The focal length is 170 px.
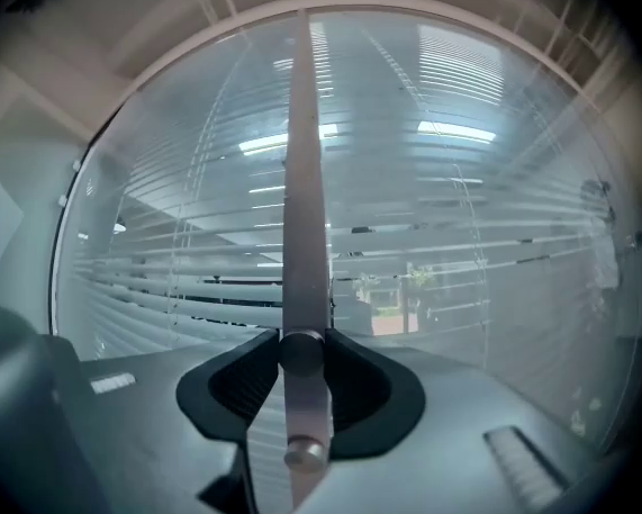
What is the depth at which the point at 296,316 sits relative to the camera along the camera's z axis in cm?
11.2

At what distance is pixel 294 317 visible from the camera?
0.367 ft

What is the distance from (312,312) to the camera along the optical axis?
11.5 cm

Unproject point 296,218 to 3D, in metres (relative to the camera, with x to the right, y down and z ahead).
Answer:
(-0.018, -0.029, 0.124)

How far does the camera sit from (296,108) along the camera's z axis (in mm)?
135

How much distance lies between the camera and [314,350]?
10.9 cm

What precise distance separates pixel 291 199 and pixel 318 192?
2.2 cm

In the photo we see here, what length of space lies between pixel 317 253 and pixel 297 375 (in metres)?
0.090

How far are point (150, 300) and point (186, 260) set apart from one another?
0.325 feet

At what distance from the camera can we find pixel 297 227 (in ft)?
0.403

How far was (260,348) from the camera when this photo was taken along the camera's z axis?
0.265ft

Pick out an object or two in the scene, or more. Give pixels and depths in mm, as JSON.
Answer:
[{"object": "small knob", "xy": [300, 351], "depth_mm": 108}]

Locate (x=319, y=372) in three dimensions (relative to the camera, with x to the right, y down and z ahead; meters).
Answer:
(0.001, 0.085, 0.113)

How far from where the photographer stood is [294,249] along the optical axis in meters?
0.120

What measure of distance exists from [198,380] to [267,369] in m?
0.048
